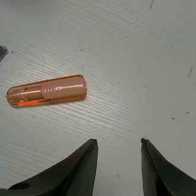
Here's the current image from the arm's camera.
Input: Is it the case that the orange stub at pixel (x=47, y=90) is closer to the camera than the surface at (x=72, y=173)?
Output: No
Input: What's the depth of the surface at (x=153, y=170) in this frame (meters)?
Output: About 0.089 meters
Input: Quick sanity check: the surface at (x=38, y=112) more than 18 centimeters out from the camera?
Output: Yes
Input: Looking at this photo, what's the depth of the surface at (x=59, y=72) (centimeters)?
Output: About 28.1 centimeters
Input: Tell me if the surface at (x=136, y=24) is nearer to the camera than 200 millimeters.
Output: No
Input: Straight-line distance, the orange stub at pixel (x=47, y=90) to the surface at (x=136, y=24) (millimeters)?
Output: About 144 millimeters
